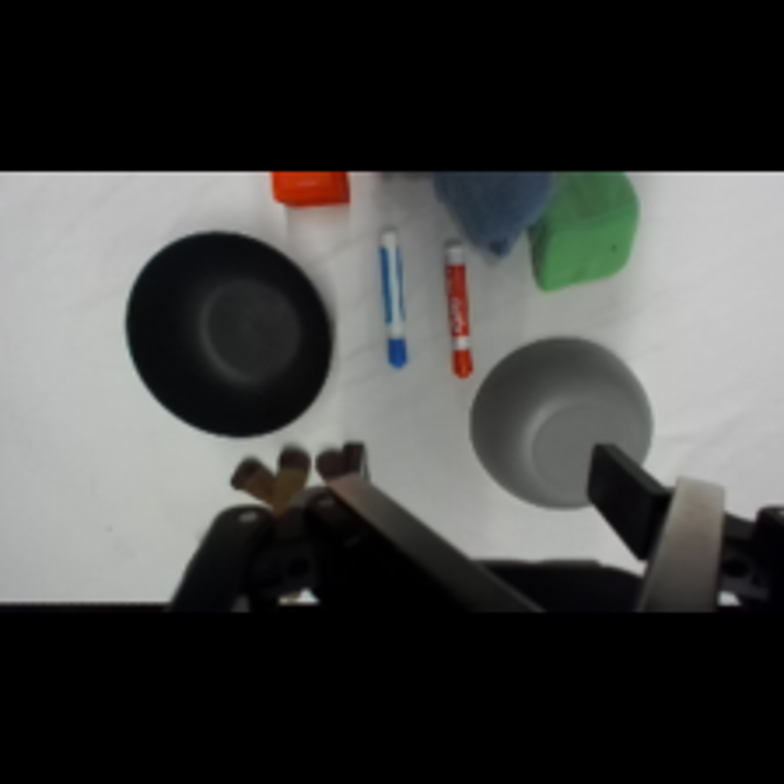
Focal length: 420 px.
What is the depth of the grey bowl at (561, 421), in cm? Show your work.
Actual size ≈ 16.2 cm
Edges: (491, 475), (624, 367)
Size in pixels = sqrt((624 - 491)^2 + (475 - 367)^2) = 171 px
Distance = focal length * actual size / size in pixels = 420 * 16.2 / 171 = 39.8 cm
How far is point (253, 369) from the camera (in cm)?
43.4
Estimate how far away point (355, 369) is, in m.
0.432
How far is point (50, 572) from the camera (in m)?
0.513
